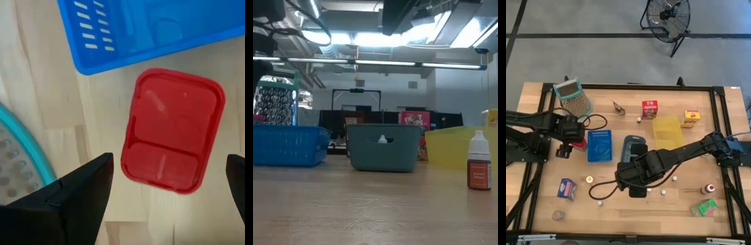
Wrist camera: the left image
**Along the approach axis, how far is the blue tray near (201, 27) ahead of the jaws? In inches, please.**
3.8 in

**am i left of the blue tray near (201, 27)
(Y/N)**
Y

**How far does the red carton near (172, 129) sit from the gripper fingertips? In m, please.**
0.018 m

